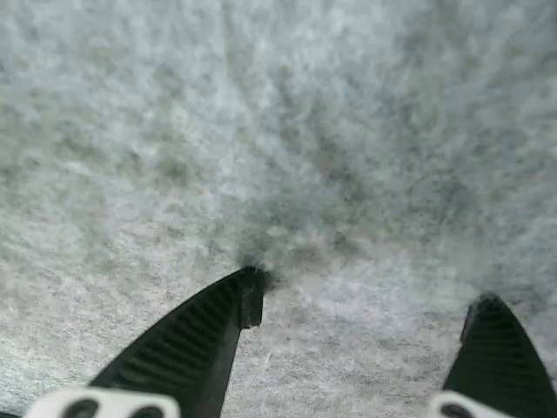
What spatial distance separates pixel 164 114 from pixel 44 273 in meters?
0.08

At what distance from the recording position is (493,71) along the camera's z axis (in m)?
0.06

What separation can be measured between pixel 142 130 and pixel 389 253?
6.2cm

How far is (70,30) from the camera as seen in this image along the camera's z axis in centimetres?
6.4

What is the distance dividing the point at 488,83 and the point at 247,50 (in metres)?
0.04

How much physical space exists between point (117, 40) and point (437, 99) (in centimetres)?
5.3

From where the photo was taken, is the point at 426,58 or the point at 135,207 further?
the point at 135,207

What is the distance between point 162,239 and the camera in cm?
10.0

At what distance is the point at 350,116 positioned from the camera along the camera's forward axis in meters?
0.07

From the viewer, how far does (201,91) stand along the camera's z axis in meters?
0.07

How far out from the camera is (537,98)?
0.06 meters

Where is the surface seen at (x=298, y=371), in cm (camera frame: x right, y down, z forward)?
(0.5, 6.2, 15.0)

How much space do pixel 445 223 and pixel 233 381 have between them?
0.389 feet

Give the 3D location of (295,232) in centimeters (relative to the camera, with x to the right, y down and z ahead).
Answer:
(0.2, 0.6, 9.3)

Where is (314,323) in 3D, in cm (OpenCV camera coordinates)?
(0.9, 3.5, 12.2)

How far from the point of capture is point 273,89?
6.7cm

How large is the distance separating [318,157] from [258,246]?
0.106 ft

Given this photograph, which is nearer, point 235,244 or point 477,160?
point 477,160

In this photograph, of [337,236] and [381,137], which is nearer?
[381,137]

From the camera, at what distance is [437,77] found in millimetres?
62

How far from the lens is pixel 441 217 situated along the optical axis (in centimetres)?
8.4
